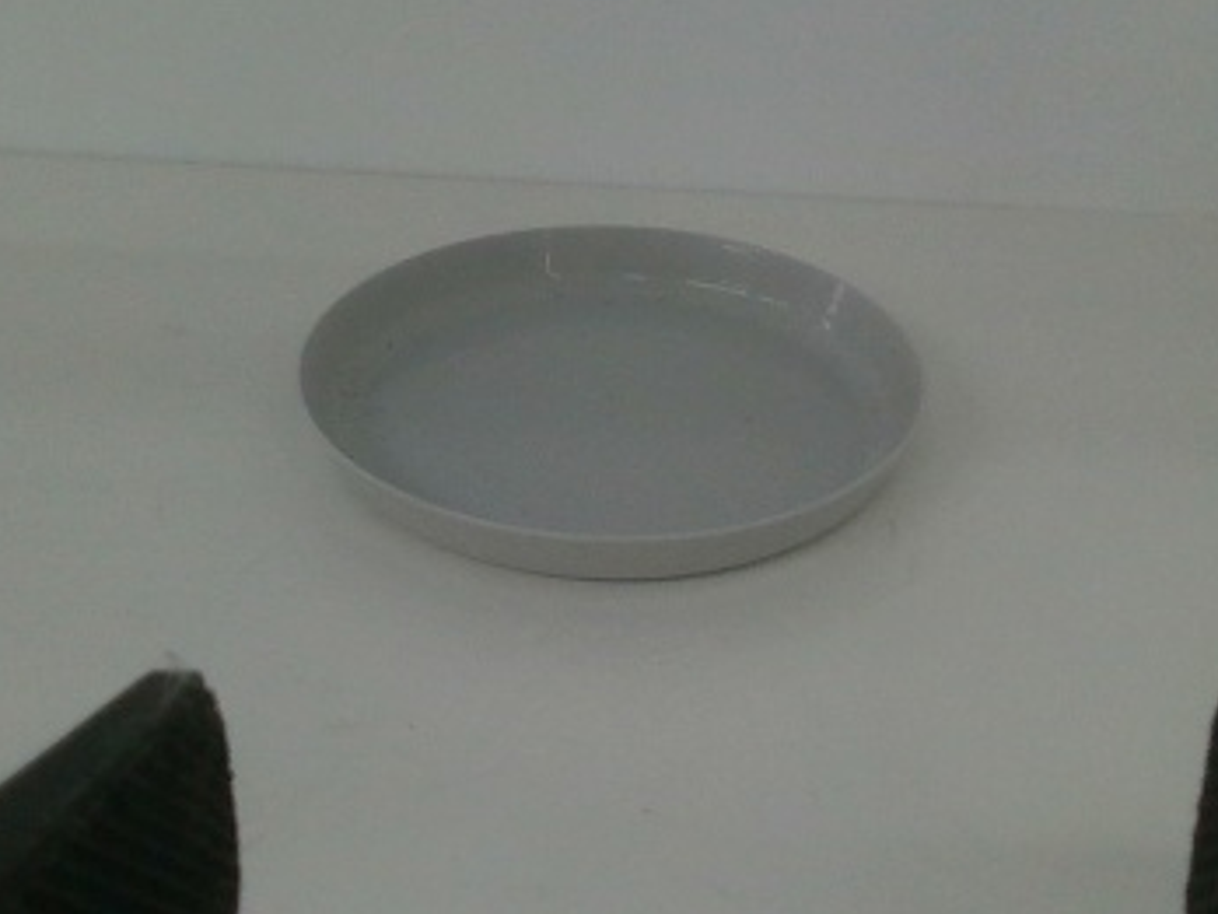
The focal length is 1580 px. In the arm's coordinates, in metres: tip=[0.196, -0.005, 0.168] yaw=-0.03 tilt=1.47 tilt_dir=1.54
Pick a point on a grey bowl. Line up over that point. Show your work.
Grey bowl: pixel (617, 390)
Where the gripper would land: below the image
Offset right in the image ≈ -0.007 m
Offset up in the image ≈ 0.341 m
Image right, in the arm's axes = (cos(yaw), sin(yaw)) = (cos(-0.03), sin(-0.03)) = (1.000, -0.030)
Image up, in the arm's axes = (-sin(yaw), cos(yaw)) = (0.030, 1.000)
Move = offset right * image right + offset up * image up = -0.007 * (1.000, -0.030) + 0.341 * (0.030, 1.000) = (0.003, 0.341) m
New position = tip + move = (0.196, -0.005) + (0.003, 0.341) = (0.199, 0.336) m
Distance to move = sqrt(0.003^2 + 0.341^2) = 0.341 m
Lined up before moving (within 0.02 m)? 0.341 >= 0.02, so no
